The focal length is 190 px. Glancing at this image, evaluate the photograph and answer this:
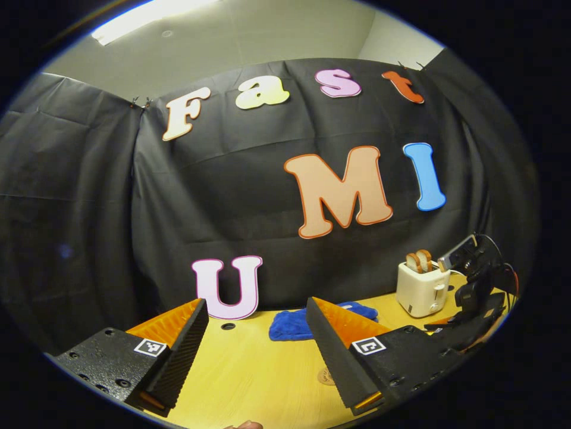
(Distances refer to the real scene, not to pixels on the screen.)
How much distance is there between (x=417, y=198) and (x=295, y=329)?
70.0cm

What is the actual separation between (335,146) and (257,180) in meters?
0.340

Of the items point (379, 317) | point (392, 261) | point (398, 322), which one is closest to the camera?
point (398, 322)

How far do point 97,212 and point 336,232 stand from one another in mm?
967

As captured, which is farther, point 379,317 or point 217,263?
point 217,263

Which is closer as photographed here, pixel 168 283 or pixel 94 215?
pixel 94 215

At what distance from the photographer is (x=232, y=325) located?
573mm

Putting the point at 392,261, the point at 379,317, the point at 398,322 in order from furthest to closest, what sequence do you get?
the point at 392,261 → the point at 379,317 → the point at 398,322

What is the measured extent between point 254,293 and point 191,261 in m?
0.311

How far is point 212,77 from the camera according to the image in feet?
2.920

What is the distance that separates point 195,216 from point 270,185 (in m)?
0.342

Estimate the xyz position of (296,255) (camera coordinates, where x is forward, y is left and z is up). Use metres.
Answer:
(0.671, -0.042, -0.168)

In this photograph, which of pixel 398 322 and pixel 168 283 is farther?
pixel 168 283

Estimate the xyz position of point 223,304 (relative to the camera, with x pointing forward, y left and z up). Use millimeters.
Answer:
(630, 228, -397)

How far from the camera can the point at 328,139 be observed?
701 mm

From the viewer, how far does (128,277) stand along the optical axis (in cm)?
57.2

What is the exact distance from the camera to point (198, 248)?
71.9cm

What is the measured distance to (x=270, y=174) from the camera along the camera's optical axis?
692mm

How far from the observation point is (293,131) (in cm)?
72.5

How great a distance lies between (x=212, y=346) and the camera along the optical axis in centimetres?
42.1

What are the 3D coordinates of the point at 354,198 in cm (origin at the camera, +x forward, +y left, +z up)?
(64.3, -24.5, 6.3)

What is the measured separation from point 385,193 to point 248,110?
73.2 cm

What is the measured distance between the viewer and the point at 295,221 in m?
0.675
